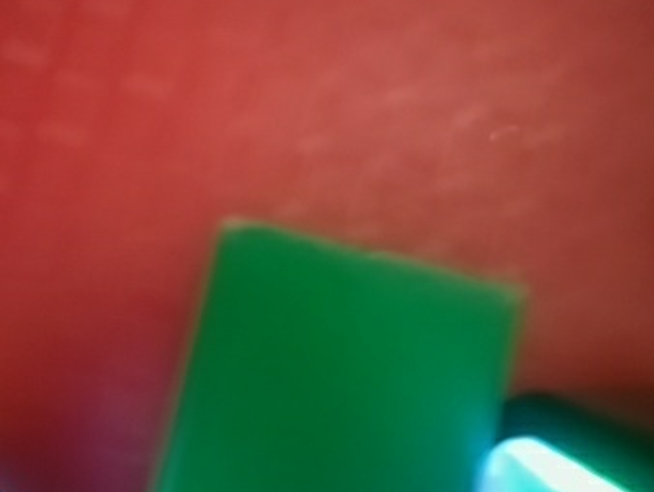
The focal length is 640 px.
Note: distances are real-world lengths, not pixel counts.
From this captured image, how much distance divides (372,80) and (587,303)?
38 mm

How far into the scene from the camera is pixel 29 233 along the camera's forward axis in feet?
0.249

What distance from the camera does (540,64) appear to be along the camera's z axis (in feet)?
0.267

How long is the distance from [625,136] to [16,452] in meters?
0.085

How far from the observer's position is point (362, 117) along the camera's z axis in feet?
0.262

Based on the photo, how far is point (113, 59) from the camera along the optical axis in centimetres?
7.7

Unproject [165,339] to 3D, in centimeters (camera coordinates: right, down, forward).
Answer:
(-2.0, 1.1, 7.6)

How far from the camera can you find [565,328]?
8.1cm

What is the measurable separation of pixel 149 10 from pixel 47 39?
1.3 centimetres

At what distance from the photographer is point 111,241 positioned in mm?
76

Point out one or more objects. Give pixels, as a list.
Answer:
- green block [316, 483]

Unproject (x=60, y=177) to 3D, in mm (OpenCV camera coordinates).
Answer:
(-33, -9, 76)

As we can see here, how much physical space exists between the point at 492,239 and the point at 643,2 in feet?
0.116

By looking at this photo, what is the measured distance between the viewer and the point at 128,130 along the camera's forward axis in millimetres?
77

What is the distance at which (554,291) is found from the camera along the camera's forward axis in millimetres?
81
